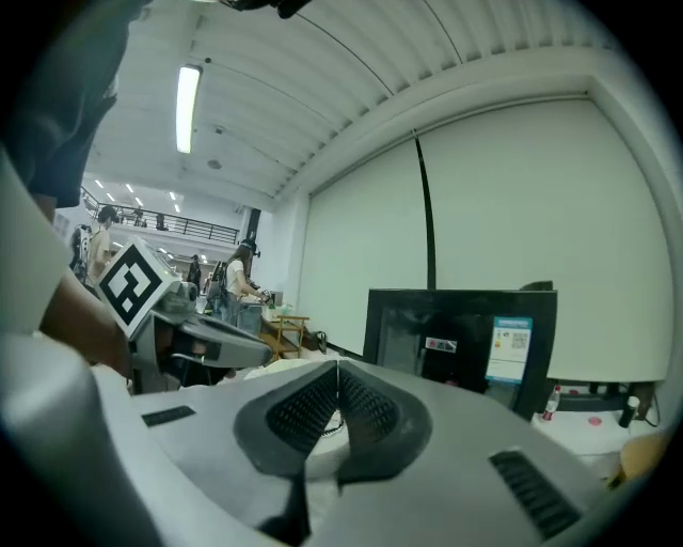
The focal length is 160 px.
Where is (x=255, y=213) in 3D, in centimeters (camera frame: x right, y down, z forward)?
(-296.1, -223.5, 499.5)

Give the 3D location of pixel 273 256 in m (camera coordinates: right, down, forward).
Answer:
(-1.124, -0.345, 2.566)

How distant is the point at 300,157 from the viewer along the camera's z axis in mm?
1923

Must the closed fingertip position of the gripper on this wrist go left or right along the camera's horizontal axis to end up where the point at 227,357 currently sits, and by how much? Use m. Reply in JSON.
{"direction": "left", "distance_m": 0.107}

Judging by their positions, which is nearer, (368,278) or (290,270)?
(368,278)

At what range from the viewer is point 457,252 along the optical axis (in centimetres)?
92.8

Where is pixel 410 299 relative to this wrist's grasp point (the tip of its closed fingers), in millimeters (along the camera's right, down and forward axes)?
(149, -8, 207)

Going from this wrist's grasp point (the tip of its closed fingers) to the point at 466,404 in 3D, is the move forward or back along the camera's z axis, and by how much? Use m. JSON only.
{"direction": "back", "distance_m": 0.061}

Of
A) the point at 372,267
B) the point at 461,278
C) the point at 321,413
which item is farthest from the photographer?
the point at 372,267

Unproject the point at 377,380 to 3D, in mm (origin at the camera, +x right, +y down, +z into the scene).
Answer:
(19, 55, 76)

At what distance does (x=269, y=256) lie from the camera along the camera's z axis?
2.736 m

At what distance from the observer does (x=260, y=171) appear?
212.0cm

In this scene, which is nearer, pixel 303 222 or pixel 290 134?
pixel 290 134

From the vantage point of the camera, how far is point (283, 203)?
102.78 inches

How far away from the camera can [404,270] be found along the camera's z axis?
1.163 meters

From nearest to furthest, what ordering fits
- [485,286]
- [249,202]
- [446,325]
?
[446,325]
[485,286]
[249,202]

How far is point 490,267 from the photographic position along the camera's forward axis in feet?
2.509

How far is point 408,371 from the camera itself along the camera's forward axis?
0.293 meters

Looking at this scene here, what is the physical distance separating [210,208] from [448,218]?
7.171 metres

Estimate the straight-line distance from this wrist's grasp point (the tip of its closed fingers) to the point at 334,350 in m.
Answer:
1.709

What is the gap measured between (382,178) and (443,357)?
5.310 feet

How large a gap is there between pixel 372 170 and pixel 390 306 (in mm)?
1679

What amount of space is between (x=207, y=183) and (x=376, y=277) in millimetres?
3101

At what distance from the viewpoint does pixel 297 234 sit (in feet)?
7.272

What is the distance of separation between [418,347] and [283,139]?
2.449 meters

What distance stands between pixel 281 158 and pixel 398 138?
1598mm

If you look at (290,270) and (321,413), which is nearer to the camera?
(321,413)
